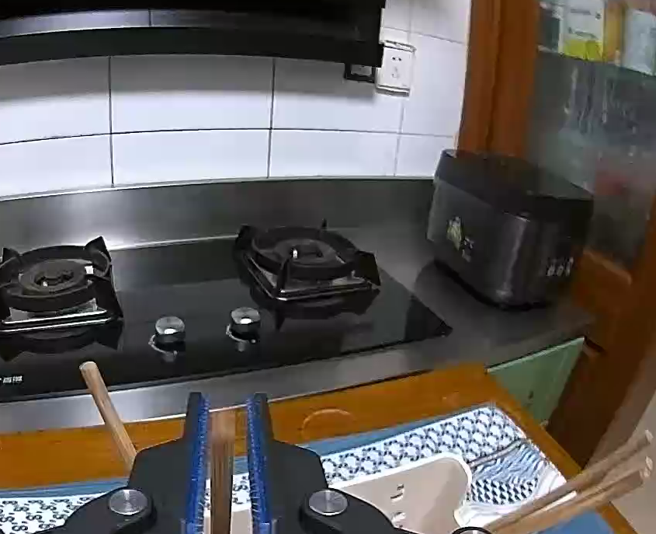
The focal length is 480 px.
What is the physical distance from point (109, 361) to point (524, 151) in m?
1.016

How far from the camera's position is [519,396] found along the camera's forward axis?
0.833 meters

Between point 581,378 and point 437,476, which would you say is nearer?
point 437,476

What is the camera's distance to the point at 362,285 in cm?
83.4

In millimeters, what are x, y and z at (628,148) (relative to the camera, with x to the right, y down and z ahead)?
(640, -245, 834)

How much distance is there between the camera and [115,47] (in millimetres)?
714

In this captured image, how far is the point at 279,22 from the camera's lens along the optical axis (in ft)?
2.749

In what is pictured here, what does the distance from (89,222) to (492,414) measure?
782mm

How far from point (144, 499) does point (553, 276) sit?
881 mm

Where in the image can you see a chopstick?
(221,514)

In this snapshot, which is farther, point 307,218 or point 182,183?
point 307,218

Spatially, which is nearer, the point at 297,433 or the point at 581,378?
the point at 297,433

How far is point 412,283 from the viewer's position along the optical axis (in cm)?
90.2

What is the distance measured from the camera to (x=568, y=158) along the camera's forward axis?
981 millimetres

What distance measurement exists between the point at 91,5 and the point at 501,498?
0.930m

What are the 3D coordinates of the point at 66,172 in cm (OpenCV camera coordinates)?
(-49.7, -19.1, 81.4)

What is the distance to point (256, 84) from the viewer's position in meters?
0.920

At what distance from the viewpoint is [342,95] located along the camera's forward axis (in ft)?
3.336
